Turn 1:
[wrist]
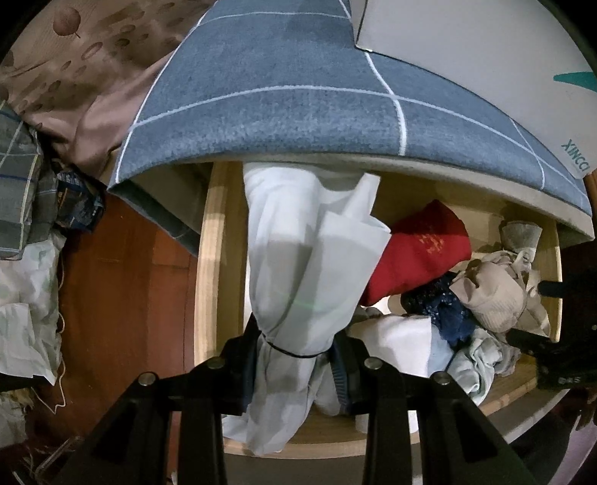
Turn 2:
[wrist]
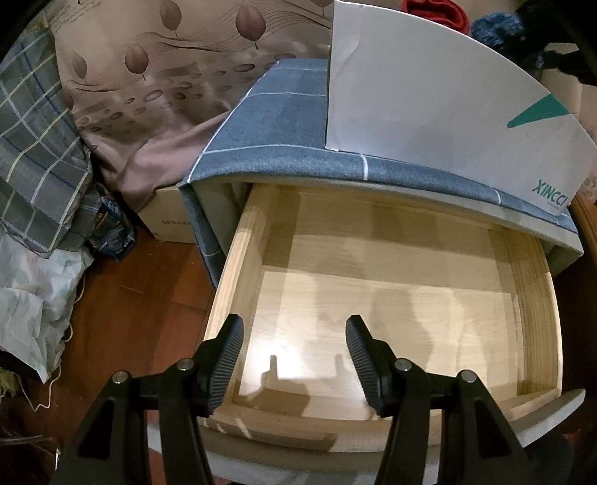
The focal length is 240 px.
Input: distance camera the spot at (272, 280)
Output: 26.8 cm
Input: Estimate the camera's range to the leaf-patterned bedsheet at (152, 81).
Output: 37.4 cm
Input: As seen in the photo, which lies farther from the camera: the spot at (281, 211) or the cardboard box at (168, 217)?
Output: the cardboard box at (168, 217)
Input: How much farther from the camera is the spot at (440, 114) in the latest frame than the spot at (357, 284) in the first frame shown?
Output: 4.3 cm
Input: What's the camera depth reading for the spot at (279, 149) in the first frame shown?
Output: 7.9 cm
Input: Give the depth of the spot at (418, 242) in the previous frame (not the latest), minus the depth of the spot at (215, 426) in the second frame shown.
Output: 5.4 cm
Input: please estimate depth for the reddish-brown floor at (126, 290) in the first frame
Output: 51.4 cm
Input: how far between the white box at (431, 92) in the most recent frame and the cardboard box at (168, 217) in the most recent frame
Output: 64.5 cm
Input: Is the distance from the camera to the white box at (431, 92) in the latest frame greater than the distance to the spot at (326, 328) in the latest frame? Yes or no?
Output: no
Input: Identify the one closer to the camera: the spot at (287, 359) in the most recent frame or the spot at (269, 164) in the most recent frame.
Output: the spot at (269, 164) in the most recent frame
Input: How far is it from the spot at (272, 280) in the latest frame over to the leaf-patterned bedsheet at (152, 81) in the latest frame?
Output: 54.2 cm
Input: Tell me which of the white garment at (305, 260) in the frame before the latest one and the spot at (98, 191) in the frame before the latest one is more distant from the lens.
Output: the spot at (98, 191) in the frame before the latest one
